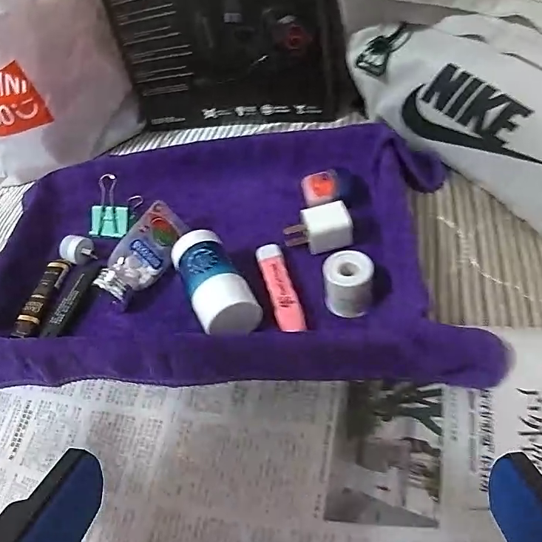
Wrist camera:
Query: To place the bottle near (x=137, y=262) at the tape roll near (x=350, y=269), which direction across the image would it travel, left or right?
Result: right
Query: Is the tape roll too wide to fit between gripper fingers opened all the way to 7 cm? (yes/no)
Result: No
